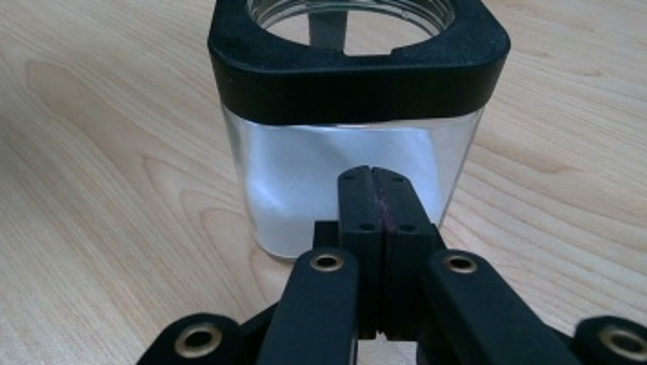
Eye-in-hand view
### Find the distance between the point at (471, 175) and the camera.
17.7 centimetres.

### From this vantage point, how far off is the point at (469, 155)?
18.5 centimetres.

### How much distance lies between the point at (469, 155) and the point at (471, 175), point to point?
1.3 centimetres.

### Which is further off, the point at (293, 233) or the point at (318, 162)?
The point at (293, 233).

